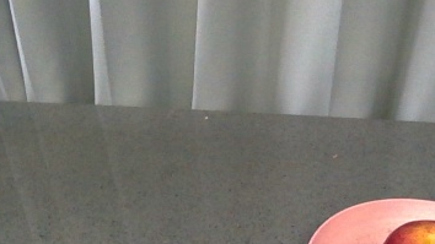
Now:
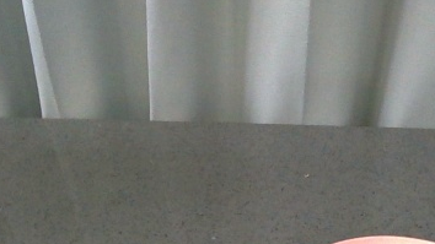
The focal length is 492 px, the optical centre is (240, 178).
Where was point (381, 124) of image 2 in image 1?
[399, 118]
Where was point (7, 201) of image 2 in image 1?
[74, 169]
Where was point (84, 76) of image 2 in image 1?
[136, 67]
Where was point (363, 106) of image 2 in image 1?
[383, 100]
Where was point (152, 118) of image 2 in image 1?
[194, 107]
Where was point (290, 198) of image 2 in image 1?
[321, 173]
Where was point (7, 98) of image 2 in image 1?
[65, 86]
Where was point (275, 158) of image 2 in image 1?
[306, 142]
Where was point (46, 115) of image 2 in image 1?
[98, 102]
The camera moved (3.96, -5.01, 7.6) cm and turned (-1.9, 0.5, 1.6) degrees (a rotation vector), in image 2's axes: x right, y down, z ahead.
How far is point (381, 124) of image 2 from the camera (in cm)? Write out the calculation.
In image 1: (399, 118)
Lens distortion: small
Corrected for the turn = (399, 118) rotated by (1.9, -0.5, -1.6) degrees = (393, 97)
Disparity in y = 97 − 124 = -27 px
Pixels from centre = 97 − 178 = -81 px
Depth = (focal length × move down − pixels from centre × move ahead) ÷ disparity = (492 × (-5.01) − (-81) × 7.6) ÷ (-27) = (-2464.92 − (-615.6)) ÷ (-27) = -1849.32 ÷ (-27) = 68.5 cm
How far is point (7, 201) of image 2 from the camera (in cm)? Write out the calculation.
In image 1: (74, 169)
Lens distortion: small
Corrected for the turn = (74, 169) rotated by (1.9, -0.5, -1.6) degrees = (69, 157)
Disparity in x = 69 − 7 = 62 px
Pixels from centre = 69 − 240 = -171 px
Depth = (focal length × move right − pixels from centre × move ahead) ÷ disparity = (492 × 3.96 − (-171) × 7.6) ÷ 62 = (1948.32 − (-1299.6)) ÷ 62 = 3247.92 ÷ 62 = 52.4 cm
